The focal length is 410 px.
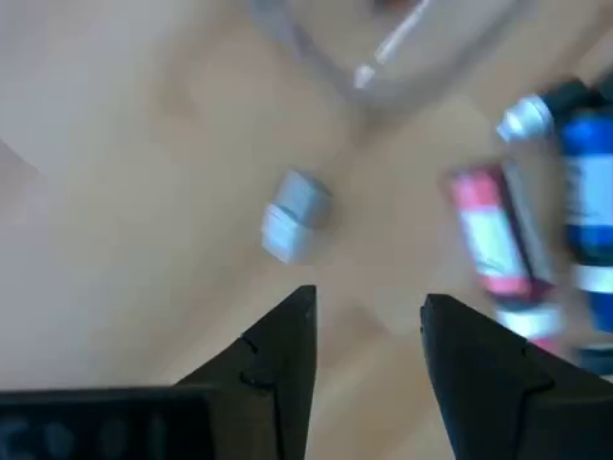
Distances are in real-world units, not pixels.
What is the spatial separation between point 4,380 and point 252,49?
0.823 ft

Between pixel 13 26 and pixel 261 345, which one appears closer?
pixel 261 345

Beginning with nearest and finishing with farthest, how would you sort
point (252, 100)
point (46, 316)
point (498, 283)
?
point (498, 283), point (252, 100), point (46, 316)

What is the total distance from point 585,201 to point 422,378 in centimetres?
13.6

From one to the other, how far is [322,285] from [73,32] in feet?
0.667

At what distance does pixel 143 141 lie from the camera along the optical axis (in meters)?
0.247

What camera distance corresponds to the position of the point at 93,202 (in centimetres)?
25.2

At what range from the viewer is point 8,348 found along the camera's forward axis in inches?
10.40

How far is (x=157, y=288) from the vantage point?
253 millimetres

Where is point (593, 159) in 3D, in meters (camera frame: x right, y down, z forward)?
(0.145, -0.036, 0.198)

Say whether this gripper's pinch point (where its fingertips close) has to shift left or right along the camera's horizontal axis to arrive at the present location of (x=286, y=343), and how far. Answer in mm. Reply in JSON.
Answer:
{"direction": "left", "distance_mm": 22}

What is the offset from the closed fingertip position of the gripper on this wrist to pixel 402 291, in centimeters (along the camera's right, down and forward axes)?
(3.9, 1.7, 13.4)

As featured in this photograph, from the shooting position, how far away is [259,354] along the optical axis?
0.068 metres

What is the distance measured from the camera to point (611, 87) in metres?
0.206

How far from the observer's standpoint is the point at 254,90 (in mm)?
240

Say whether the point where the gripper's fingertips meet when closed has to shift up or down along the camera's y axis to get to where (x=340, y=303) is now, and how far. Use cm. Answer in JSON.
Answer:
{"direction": "down", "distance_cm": 2.4}

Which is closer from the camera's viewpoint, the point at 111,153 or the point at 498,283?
the point at 498,283

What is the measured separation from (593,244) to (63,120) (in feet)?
0.987

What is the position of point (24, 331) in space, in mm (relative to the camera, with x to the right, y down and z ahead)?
(-171, 62, 262)

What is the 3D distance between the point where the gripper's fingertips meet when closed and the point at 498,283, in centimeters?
13.5

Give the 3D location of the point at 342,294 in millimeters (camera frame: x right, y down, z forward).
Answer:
(22, 38, 245)

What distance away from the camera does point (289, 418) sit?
6.7 centimetres

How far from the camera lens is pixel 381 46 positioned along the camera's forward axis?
23.2cm

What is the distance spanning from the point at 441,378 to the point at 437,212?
160 millimetres

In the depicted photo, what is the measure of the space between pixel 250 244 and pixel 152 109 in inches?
3.78

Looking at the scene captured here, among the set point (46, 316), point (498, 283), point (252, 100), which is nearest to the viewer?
point (498, 283)
